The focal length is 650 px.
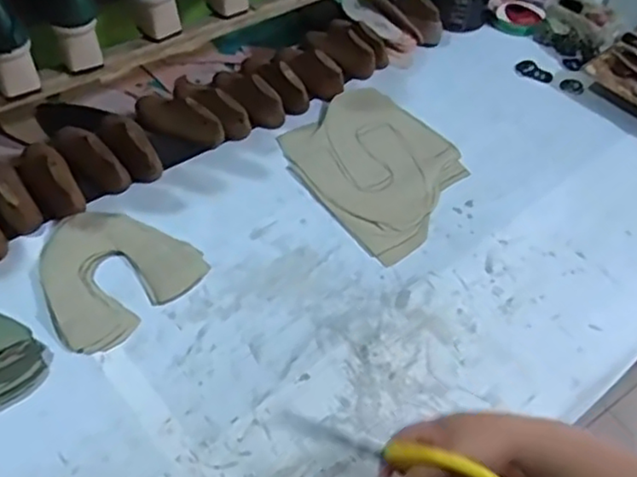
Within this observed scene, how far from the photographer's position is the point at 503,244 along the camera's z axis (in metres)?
0.838

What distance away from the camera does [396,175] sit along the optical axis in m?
0.886

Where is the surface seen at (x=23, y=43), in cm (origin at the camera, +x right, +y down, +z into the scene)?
(-33.3, -22.1, 74.6)

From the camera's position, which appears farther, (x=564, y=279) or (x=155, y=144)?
(x=155, y=144)

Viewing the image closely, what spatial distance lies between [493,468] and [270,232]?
0.415m

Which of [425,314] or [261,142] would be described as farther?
[261,142]

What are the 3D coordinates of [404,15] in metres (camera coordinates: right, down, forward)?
(0.142, -0.369, 1.079)

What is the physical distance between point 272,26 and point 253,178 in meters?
0.519

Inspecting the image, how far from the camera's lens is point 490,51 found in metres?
1.104

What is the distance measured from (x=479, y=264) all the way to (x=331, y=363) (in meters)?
0.237

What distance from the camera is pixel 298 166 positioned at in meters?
0.896

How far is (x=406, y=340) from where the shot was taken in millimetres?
738

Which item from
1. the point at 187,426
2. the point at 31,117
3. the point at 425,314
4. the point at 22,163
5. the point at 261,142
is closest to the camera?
the point at 187,426

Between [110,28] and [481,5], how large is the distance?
62.8 cm

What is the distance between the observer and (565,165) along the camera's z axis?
3.003 ft

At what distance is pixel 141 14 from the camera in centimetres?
86.3

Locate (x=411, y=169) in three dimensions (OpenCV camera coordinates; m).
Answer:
(0.127, -0.095, 0.895)

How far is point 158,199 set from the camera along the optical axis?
0.842 metres

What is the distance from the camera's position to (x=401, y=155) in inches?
35.76

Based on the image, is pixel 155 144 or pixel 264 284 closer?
pixel 264 284

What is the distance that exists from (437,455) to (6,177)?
0.592 meters

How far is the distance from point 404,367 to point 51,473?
0.368 meters

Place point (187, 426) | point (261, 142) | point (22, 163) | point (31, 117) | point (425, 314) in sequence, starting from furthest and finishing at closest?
point (31, 117), point (261, 142), point (22, 163), point (425, 314), point (187, 426)
